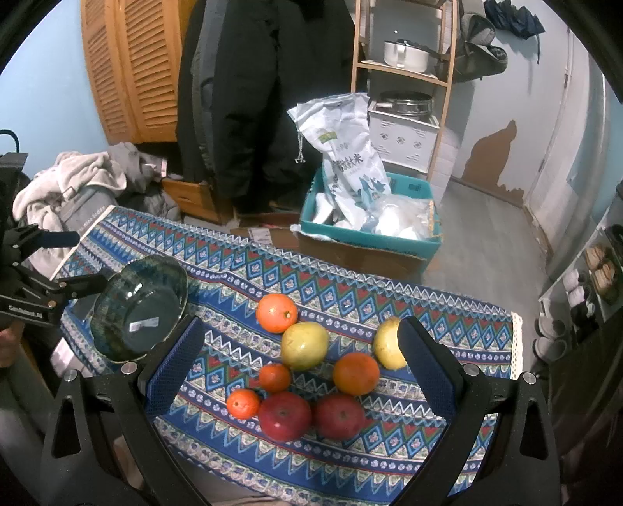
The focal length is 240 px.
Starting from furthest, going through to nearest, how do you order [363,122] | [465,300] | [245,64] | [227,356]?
[363,122] > [245,64] > [465,300] > [227,356]

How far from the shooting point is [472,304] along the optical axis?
1.191 feet

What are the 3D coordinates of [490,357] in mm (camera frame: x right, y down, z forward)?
(342, 191, 301)

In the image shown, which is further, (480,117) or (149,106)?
(480,117)

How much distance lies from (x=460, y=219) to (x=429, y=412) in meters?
1.159

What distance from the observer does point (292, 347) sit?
0.309 m

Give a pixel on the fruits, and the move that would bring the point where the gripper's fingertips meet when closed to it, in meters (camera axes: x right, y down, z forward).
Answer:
(308, 362), offset (0.008, 0.114, 0.173)

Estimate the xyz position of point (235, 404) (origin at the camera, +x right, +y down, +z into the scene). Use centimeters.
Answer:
(-8.7, 20.1, 26.1)

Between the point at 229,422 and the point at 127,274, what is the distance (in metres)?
0.367

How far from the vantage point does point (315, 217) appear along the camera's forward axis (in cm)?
62.5

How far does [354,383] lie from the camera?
281 mm

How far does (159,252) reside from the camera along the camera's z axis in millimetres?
499

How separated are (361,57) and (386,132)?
27.0 cm

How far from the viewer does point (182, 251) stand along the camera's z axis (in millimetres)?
494

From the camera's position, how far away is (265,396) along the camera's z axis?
30.7 centimetres

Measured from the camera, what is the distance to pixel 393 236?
0.524m

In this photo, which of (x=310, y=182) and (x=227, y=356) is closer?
(x=227, y=356)

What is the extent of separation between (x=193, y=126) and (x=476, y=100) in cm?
147.5
